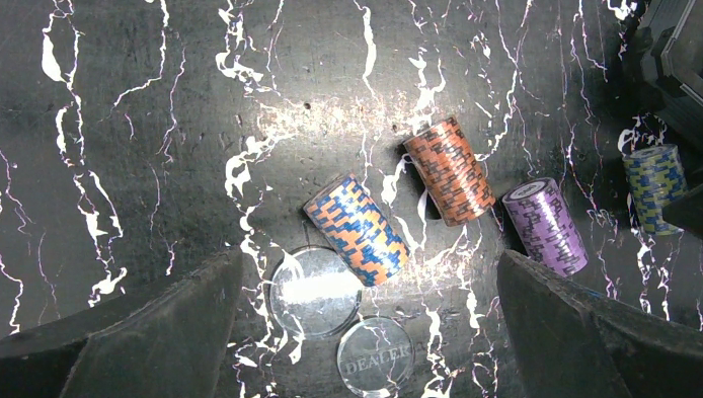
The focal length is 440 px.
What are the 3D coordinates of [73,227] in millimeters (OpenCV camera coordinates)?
(-171, 18, 276)

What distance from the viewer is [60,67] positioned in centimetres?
27.1

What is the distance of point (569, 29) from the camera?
0.35m

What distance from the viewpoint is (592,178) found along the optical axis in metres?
0.36

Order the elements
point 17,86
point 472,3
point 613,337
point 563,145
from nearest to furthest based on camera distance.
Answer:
point 613,337
point 17,86
point 472,3
point 563,145

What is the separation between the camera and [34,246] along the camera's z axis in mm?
272

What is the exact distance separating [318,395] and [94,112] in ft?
0.78

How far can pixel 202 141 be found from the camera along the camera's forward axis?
0.29 metres

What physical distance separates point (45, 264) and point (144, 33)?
0.506 feet

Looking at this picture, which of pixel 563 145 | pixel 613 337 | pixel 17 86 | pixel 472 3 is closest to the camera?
pixel 613 337

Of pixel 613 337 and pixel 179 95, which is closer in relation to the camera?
pixel 613 337

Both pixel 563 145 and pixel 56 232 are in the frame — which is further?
pixel 563 145

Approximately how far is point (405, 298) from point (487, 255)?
0.07 m

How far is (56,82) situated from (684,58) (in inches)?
16.76

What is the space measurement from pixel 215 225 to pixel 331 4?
0.17 m

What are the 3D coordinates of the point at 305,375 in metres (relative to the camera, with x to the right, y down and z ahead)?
(-0.032, 0.125, 0.310)

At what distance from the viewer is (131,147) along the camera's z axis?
0.28 m

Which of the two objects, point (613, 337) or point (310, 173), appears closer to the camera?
point (613, 337)

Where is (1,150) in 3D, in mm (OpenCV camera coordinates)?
(-206, -29, 266)

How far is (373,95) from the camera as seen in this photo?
31.4 centimetres

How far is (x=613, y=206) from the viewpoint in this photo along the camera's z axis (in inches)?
14.25

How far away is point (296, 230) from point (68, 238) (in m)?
0.14

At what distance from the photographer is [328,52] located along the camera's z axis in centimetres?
30.5
